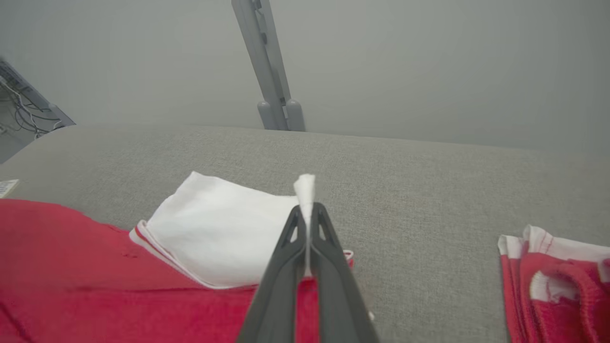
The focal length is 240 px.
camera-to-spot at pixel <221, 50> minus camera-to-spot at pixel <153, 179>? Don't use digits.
twenty-three centimetres
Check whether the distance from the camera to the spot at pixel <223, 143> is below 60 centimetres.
yes
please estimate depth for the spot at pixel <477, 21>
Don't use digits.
thirty-six centimetres
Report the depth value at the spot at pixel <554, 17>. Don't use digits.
thirty-two centimetres
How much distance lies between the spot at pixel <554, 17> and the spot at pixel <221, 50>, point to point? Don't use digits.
fifty-nine centimetres
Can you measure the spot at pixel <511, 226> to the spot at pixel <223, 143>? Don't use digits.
thirty-four centimetres
